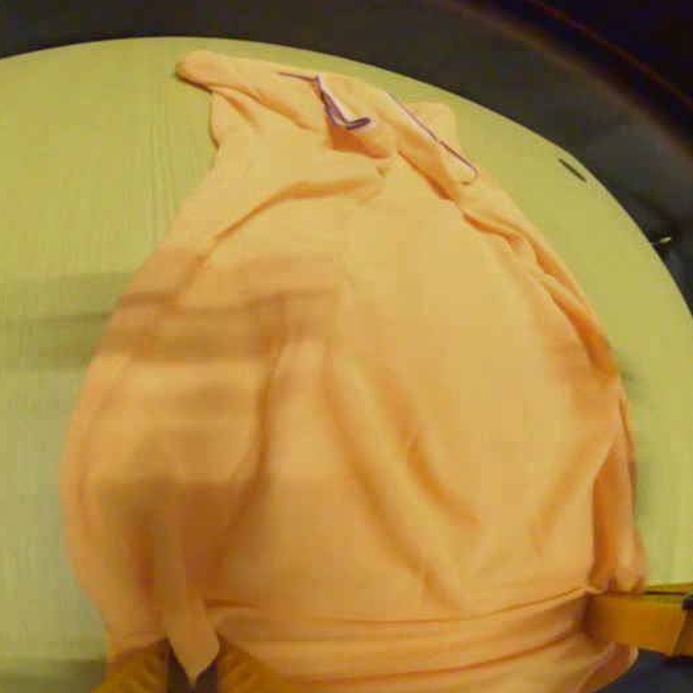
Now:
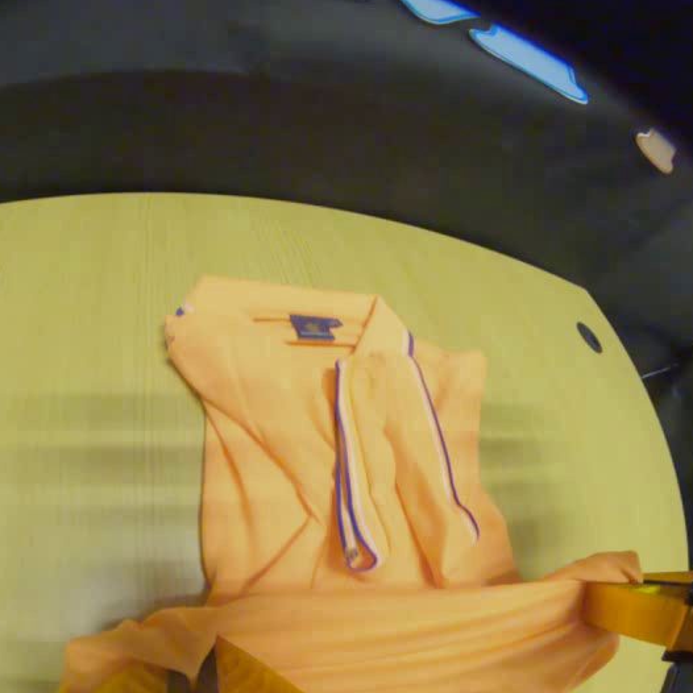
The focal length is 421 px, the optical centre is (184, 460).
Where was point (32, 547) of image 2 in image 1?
[53, 160]
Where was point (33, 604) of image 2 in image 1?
[45, 190]
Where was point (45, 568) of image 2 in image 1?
[64, 168]
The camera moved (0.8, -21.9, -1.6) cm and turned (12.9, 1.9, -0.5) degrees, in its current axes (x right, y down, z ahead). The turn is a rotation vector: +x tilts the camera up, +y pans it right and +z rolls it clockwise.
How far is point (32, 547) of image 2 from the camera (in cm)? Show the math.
Match in image 1: (53, 160)
Lens distortion: too large to triangulate
Depth by eye ~ 23.7 cm
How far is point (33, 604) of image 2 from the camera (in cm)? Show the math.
Match in image 1: (45, 190)
Lens distortion: too large to triangulate
Depth by eye ~ 22.1 cm
